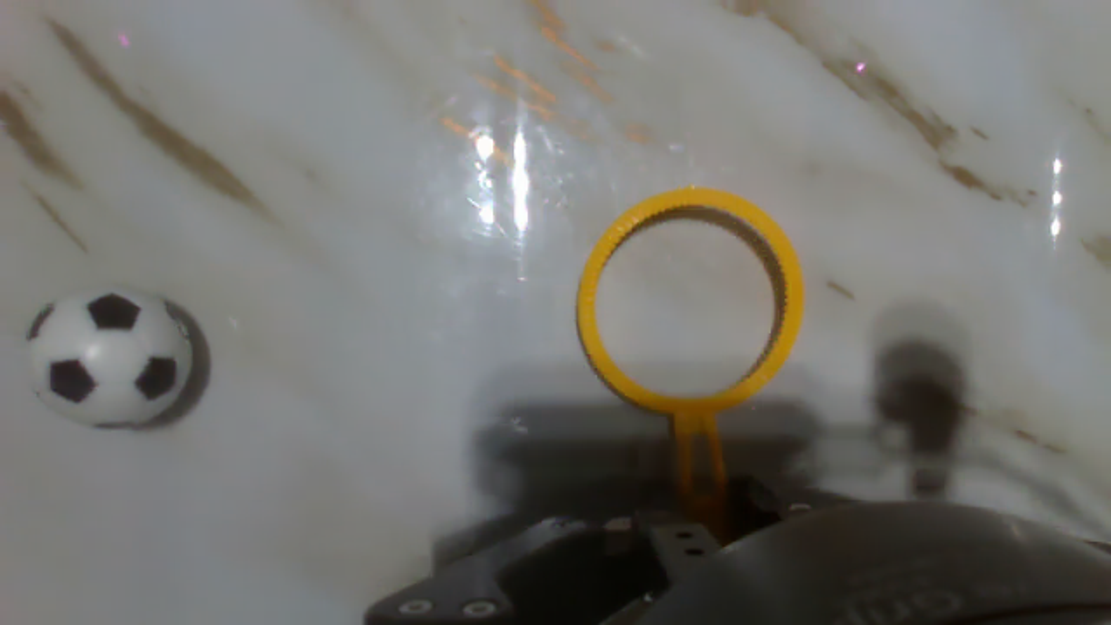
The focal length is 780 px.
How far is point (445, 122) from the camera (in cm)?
25.8
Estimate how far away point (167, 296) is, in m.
0.260
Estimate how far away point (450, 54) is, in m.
0.257
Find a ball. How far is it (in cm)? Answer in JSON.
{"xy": [106, 335], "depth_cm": 22.1}
